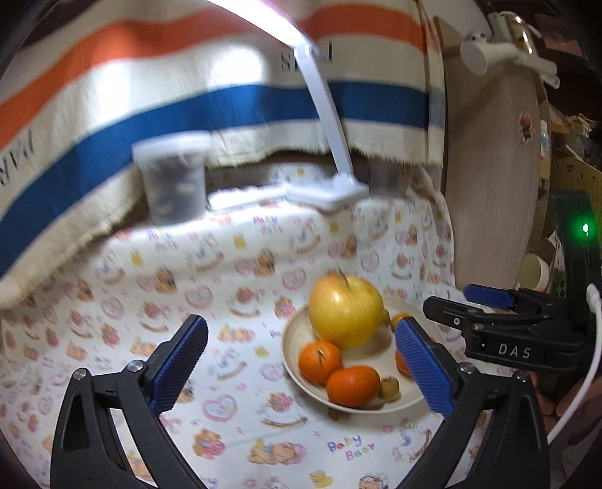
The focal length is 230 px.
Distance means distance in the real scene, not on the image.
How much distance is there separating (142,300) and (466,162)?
1.876ft

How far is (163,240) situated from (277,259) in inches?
5.82

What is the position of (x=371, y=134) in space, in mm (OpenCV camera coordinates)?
(103, -167, 291)

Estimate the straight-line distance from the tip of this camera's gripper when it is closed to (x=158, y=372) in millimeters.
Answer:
85

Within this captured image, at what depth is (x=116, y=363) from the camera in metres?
0.20

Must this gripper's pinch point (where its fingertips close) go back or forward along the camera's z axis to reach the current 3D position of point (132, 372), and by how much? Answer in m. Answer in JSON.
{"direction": "back", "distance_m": 0.073}

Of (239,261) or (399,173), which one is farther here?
(399,173)

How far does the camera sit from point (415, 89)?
23.9 centimetres

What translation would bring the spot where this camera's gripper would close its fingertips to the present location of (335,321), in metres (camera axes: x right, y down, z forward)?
(0.036, 0.036, 0.095)

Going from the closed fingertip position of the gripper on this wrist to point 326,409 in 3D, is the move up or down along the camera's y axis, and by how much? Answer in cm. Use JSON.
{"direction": "down", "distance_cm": 11.9}

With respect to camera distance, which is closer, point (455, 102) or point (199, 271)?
point (199, 271)

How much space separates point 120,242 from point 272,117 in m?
0.28

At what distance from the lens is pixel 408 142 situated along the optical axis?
28.1 centimetres

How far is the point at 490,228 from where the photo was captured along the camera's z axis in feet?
1.02

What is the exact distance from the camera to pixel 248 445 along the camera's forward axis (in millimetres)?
147

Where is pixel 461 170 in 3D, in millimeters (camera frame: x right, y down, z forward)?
(309, -153, 342)

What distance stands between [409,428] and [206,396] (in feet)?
0.68

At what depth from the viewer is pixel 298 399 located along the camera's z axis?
7.80 inches

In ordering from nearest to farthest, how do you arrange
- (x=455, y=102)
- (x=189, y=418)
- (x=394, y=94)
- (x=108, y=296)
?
(x=189, y=418) < (x=108, y=296) < (x=394, y=94) < (x=455, y=102)

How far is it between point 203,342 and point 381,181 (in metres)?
0.38

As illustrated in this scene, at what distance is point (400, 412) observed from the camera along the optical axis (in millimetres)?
171

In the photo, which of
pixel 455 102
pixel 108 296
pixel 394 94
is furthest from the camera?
pixel 455 102

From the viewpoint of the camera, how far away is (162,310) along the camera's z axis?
26.0cm

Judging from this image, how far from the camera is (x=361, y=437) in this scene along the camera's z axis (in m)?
0.15

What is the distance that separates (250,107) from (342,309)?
10.56 inches

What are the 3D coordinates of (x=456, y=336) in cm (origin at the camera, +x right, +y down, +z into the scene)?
(23.1, 12.5, 26.8)
